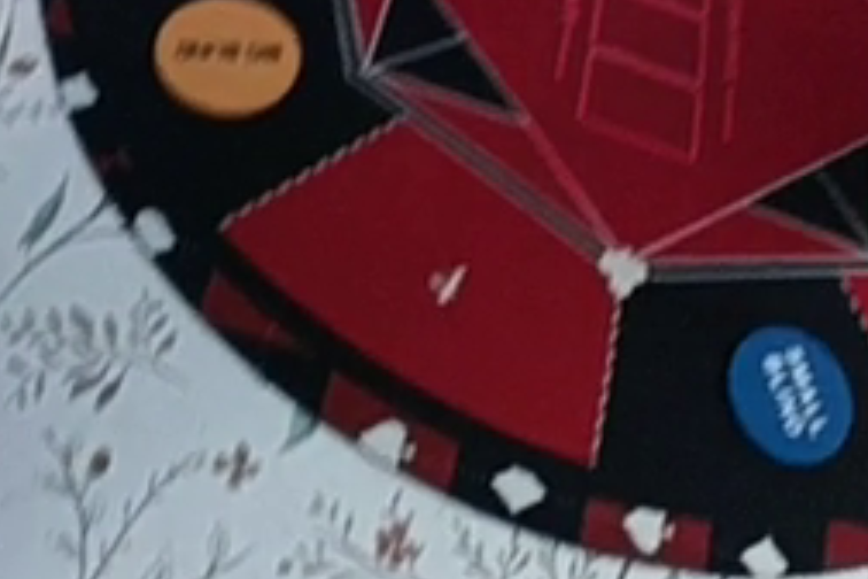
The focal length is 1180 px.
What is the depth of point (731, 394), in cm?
36.7
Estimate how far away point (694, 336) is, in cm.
37.7
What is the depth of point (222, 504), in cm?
32.5
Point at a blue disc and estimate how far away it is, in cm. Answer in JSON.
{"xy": [787, 377], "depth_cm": 37.4}
